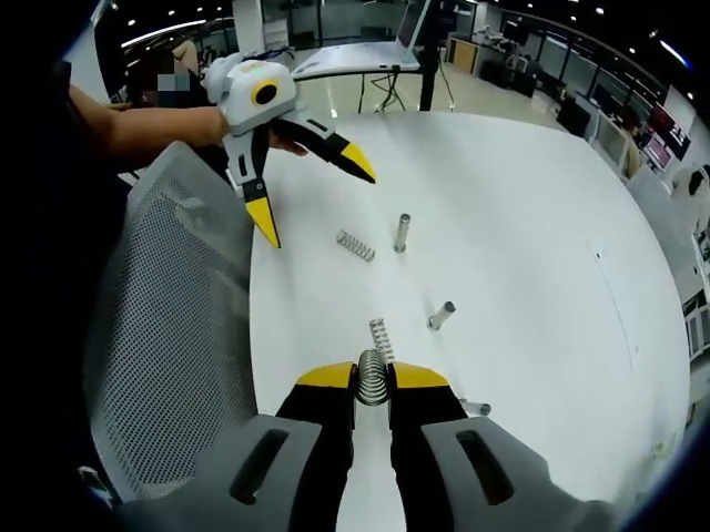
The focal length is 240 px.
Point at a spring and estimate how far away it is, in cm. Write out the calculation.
Position in the image: (346, 238)
Opposite edges: (338, 235), (373, 257)
Apparent size = sqrt((373 - 338)**2 + (257 - 235)**2) = 41 px
True size ~ 5.4 cm
Distance from the camera = focal length * true size / apparent size = 240 * 5.4 / 41 = 31.6 cm
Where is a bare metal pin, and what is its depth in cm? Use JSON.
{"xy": [435, 321], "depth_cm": 22.6}
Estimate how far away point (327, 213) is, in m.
0.329
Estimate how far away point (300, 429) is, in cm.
5.3
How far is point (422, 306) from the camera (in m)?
0.256
